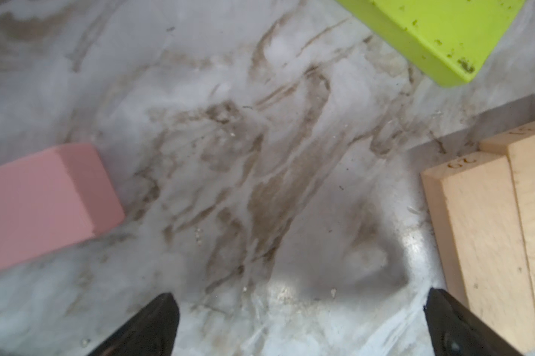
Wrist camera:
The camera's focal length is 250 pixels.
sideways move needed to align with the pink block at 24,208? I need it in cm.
From here, 8.7 cm left.
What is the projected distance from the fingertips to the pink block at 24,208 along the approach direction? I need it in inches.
0.2 in.
